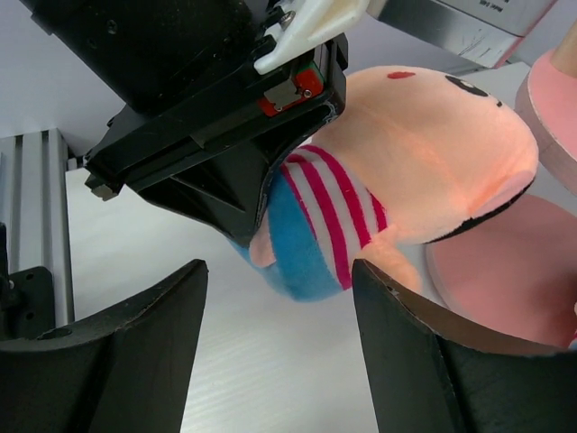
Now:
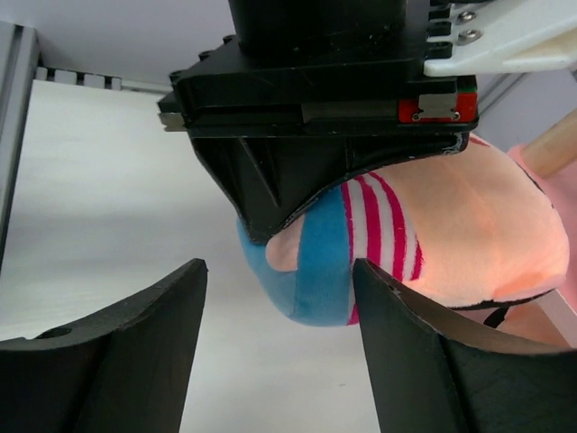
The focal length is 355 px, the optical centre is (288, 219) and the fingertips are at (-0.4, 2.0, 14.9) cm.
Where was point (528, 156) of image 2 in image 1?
[563, 57]
